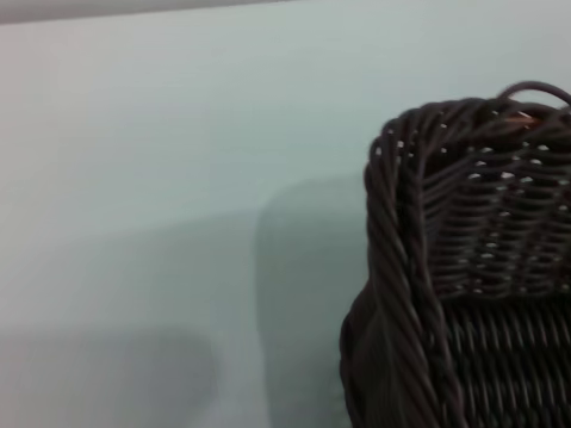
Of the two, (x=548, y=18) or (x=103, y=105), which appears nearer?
(x=103, y=105)

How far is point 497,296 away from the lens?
34.6 centimetres

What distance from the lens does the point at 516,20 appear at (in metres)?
0.467

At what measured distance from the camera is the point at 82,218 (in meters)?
0.333

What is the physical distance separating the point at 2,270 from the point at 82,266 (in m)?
0.033

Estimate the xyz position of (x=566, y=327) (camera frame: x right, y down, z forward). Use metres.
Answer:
(0.133, 0.054, 0.346)

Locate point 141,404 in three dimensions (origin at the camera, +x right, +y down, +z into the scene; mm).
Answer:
(-59, 78, 294)

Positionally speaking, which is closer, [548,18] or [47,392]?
[47,392]

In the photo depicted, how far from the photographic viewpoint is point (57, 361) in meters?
0.297

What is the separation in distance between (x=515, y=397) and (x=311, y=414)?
0.091m

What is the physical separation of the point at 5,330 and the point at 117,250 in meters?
0.058

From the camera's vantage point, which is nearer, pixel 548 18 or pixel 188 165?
pixel 188 165

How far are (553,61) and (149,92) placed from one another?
24.9 centimetres

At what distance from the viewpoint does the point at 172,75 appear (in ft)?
1.273

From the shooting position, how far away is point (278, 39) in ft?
1.371

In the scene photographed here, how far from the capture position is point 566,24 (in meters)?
0.476

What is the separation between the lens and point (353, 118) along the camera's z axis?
0.397 m

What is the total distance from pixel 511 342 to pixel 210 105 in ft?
0.626

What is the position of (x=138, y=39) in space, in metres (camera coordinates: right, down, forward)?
(-0.079, -0.094, 0.396)

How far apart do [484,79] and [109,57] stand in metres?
0.215

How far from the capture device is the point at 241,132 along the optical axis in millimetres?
378
